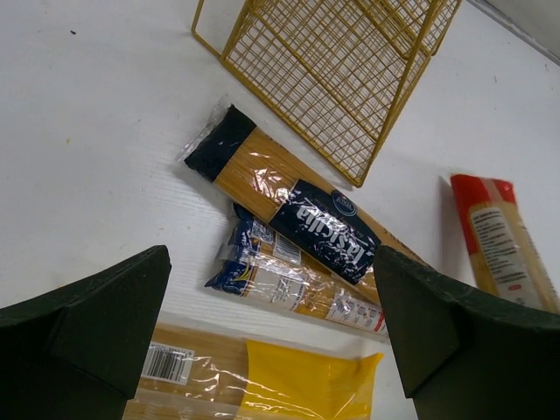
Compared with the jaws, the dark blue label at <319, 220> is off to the right.
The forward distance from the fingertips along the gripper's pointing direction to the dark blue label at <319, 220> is 11.1cm.
